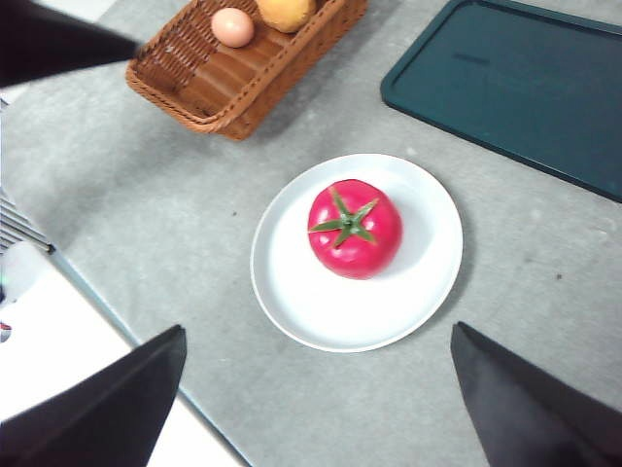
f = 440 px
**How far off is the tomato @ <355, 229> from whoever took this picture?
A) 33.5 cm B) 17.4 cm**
A)

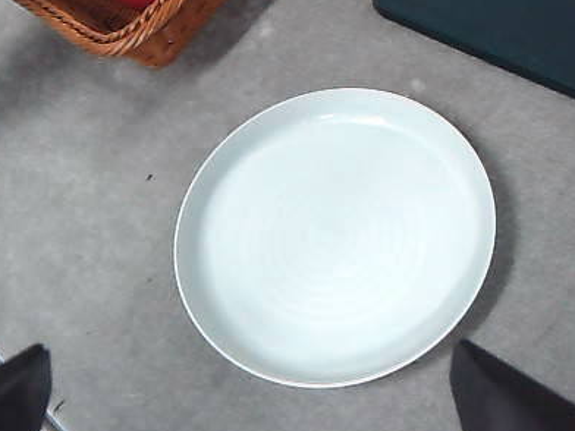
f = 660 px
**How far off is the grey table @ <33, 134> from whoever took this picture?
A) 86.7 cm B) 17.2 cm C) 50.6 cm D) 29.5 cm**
C)

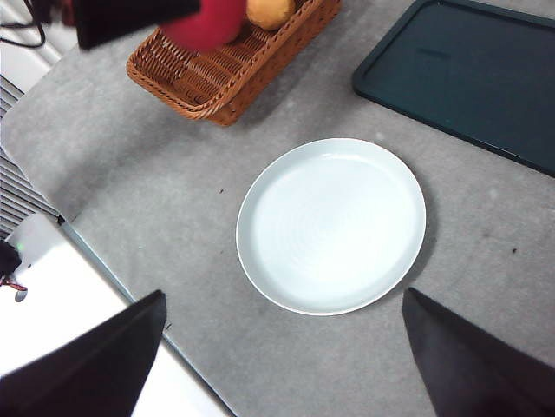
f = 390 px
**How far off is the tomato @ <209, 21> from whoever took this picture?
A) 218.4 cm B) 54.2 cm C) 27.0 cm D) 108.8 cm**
C)

